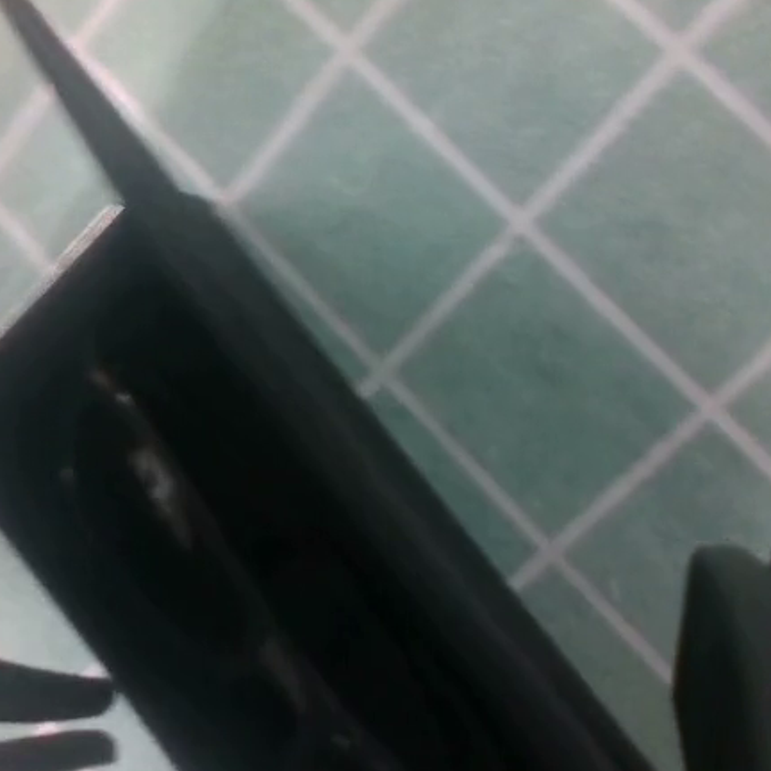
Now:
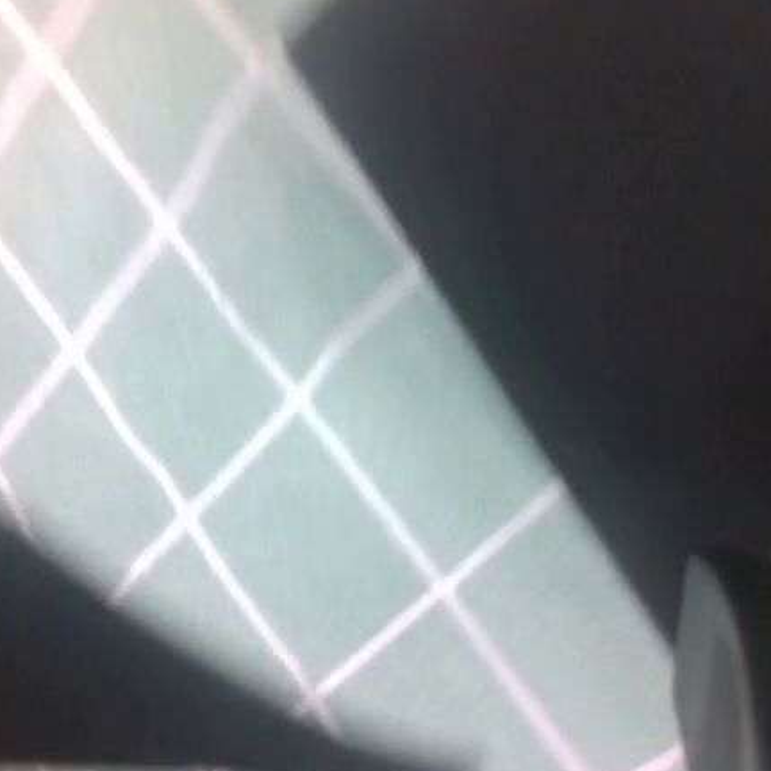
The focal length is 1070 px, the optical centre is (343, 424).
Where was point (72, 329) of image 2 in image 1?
out of view
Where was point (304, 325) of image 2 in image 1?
out of view
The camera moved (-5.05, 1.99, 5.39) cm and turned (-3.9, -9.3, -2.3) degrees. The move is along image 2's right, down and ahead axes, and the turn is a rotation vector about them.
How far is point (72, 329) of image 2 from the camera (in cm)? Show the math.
Match in image 1: out of view, so can't triangulate
Depth by eye ~ 25.0 cm
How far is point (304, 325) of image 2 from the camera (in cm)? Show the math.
Match in image 1: out of view, so can't triangulate
Depth by eye ~ 21.7 cm
